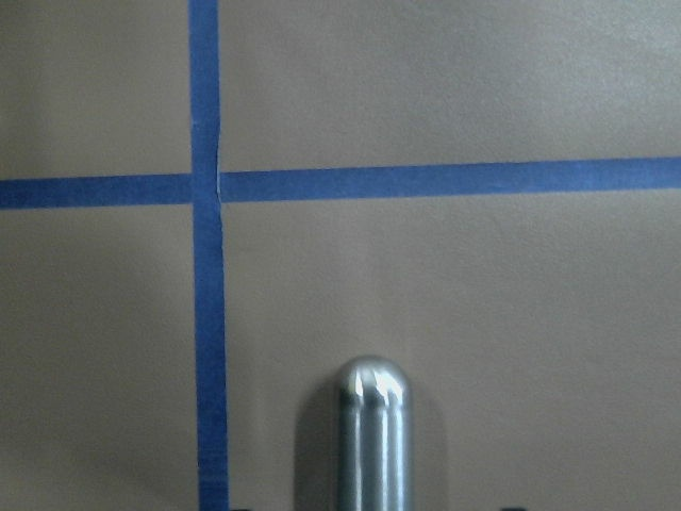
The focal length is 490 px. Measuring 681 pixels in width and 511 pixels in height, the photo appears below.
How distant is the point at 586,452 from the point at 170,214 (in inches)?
5.91

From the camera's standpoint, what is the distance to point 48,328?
160 mm

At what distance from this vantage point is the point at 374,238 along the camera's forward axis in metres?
0.16

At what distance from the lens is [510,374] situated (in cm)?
15.4

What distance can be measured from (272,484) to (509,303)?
0.306 feet

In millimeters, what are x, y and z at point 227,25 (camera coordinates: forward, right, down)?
(159, -37, -75)

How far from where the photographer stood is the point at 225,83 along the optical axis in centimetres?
15.9

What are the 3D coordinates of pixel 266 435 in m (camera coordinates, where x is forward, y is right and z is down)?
(0.156, -0.024, 0.056)

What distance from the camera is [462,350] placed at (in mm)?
154

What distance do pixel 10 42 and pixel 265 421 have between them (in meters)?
0.15

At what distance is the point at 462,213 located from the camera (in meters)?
0.15

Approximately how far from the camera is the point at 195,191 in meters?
0.16

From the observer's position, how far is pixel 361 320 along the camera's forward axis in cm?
15.6

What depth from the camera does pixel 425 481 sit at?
0.507 feet

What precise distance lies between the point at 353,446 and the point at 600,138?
120mm

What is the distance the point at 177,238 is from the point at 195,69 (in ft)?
0.18

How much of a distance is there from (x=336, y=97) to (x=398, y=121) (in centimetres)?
2.1

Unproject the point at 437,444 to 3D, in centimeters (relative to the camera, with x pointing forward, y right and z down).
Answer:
(15.4, 3.0, 5.8)
